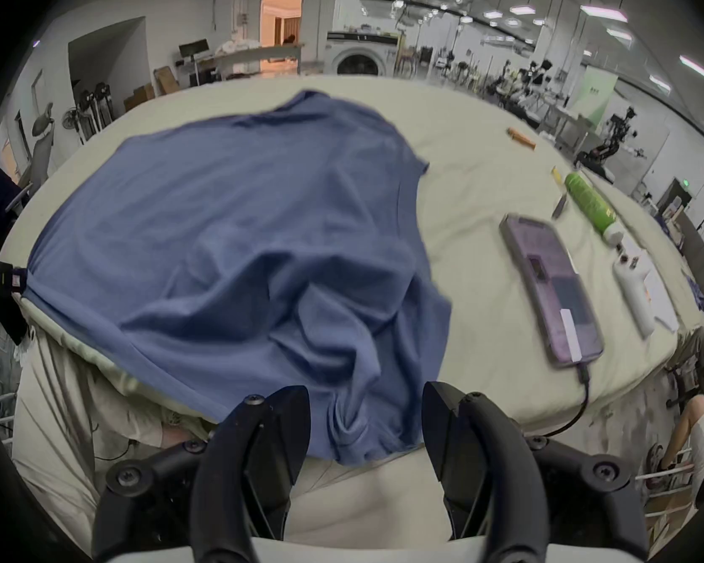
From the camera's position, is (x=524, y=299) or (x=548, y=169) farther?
(x=548, y=169)

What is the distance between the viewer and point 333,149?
0.286 meters

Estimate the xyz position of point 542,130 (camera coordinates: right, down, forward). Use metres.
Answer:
(4.016, -3.298, 3.326)

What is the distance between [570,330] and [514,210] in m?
0.169

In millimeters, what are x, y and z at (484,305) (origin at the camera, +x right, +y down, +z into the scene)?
(106, 20, 172)

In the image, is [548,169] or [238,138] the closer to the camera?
[238,138]

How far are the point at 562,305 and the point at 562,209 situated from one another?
8.87 inches

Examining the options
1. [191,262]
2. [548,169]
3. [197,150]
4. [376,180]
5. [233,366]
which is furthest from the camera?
[548,169]

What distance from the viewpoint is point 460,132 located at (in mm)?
400

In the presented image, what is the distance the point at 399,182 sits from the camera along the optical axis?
237 millimetres

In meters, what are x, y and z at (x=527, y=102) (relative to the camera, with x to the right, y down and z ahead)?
(3.184, -3.397, 2.789)

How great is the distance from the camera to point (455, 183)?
268 millimetres

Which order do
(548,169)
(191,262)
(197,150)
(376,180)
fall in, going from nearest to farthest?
(191,262) → (376,180) → (197,150) → (548,169)

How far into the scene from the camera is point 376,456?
118mm

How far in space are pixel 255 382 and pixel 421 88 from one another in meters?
1.053

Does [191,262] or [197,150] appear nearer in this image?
[191,262]

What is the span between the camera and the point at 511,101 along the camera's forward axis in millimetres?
3156

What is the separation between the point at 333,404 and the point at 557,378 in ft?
0.579

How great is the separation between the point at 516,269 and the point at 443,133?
12.99 inches

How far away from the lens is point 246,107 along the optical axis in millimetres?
442

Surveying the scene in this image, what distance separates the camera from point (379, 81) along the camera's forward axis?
72.6 cm

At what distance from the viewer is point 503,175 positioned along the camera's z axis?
304 mm

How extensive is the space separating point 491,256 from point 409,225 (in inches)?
3.36
